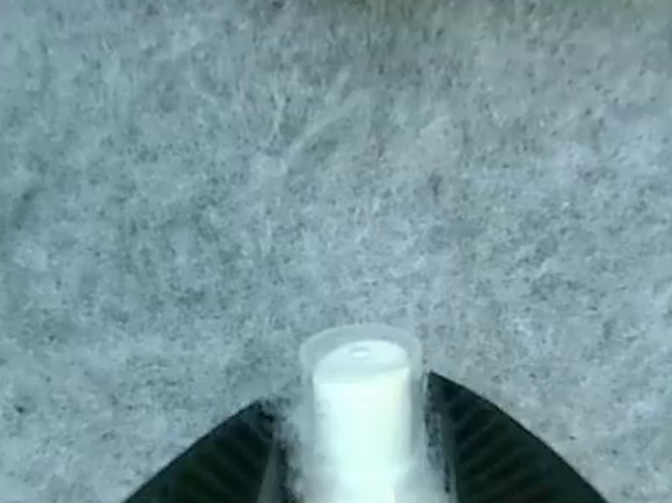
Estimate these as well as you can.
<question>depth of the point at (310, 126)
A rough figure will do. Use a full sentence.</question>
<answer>The distance between the lens and the point at (310, 126) is 13 centimetres.</answer>
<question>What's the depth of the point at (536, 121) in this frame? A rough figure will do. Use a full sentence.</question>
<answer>The picture puts the point at (536, 121) at a depth of 13 centimetres.</answer>
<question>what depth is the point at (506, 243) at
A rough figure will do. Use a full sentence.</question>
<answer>The estimated depth of the point at (506, 243) from the camera is 13 centimetres.</answer>
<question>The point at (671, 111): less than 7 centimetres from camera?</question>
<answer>No</answer>
